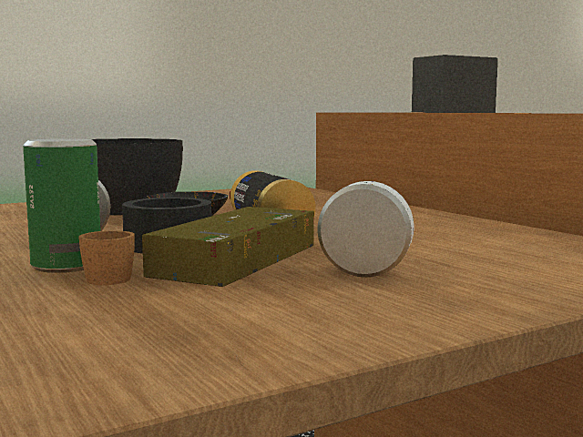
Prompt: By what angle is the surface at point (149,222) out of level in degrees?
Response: 90°

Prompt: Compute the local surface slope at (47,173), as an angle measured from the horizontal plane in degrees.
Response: 90°

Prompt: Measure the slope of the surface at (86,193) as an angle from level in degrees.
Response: 90°

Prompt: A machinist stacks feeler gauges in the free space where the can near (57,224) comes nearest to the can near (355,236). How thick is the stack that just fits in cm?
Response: 21.2 centimeters

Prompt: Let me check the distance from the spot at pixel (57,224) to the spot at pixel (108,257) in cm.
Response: 7.6 centimeters

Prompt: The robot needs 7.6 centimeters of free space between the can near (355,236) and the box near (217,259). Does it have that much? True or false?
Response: false

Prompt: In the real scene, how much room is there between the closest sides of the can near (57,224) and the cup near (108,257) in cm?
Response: 2.2 centimeters

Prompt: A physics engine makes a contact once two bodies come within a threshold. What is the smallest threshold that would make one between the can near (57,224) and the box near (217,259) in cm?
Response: 6.3 centimeters

